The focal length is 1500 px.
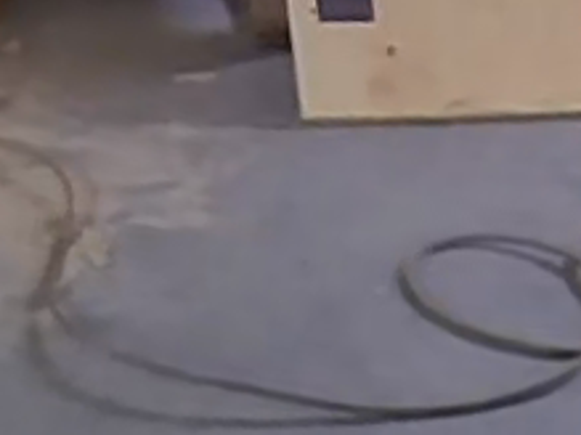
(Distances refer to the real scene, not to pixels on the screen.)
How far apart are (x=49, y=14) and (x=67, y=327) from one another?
0.905 m

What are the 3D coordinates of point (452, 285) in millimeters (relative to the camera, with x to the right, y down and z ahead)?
(177, 74, 1631)

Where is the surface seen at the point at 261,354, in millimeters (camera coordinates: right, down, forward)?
(-28, 133, 1464)

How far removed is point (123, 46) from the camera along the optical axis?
2.348 metres

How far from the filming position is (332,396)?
142.0 cm

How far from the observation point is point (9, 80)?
6.888ft

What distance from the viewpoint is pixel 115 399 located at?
1411 mm

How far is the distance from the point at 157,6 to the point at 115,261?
79.0 centimetres

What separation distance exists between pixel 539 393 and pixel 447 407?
0.100 m

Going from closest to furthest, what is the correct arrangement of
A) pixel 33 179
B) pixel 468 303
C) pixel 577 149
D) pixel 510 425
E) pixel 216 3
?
pixel 510 425
pixel 468 303
pixel 33 179
pixel 577 149
pixel 216 3

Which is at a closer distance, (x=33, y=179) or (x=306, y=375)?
(x=306, y=375)

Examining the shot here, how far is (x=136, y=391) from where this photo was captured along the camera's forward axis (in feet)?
4.650

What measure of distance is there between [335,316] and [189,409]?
0.239 metres

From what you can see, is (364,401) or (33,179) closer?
(364,401)

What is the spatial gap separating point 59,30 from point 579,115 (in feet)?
2.613

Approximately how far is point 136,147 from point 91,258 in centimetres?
34.0

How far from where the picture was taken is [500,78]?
213.8cm

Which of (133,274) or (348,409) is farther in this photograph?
(133,274)

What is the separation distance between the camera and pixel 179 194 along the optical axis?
180.6 cm

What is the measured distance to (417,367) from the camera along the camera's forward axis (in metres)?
1.490

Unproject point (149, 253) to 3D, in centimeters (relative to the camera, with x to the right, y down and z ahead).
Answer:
(-15.4, 3.9, 165.5)

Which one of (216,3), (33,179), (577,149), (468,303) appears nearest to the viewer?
(468,303)

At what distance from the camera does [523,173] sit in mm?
1912
